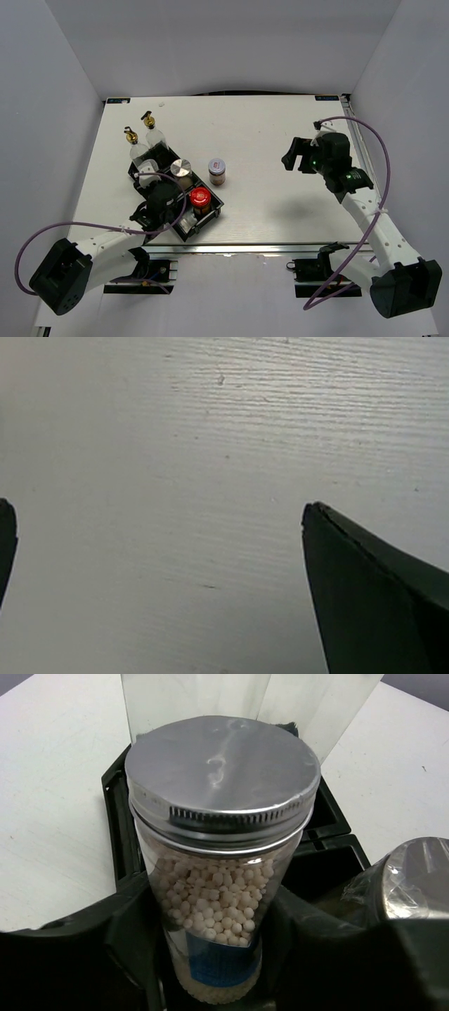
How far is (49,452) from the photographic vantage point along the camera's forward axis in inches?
14.25

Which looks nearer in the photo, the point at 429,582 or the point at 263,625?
the point at 429,582

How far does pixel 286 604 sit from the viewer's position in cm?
32.8

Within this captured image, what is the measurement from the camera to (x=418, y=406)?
1.011 ft

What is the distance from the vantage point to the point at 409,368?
30.8 cm

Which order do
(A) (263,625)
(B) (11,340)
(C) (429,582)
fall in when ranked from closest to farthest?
(C) (429,582) → (A) (263,625) → (B) (11,340)

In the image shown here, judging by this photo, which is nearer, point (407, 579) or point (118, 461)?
point (407, 579)

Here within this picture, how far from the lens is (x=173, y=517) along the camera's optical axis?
0.343m

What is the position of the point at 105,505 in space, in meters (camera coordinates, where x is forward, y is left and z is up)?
(0.353, 0.080, 0.000)

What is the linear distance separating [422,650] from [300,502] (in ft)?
0.802

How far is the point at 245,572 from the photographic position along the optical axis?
333mm

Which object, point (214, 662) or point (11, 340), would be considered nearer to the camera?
point (214, 662)

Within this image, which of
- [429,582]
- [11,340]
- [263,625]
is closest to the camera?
[429,582]

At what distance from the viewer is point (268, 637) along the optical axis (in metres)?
0.331

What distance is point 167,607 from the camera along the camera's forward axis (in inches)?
13.59

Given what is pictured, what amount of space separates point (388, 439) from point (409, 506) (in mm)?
40

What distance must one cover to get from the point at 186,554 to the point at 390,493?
128 mm

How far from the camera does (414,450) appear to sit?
0.309 metres

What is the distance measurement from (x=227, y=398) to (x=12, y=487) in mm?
166

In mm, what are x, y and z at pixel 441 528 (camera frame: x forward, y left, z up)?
(308, -120, -12)

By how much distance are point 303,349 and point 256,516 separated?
0.105 metres

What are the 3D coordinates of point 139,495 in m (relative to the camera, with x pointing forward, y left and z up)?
(0.348, 0.056, 0.006)

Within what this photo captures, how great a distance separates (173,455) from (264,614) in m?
0.113
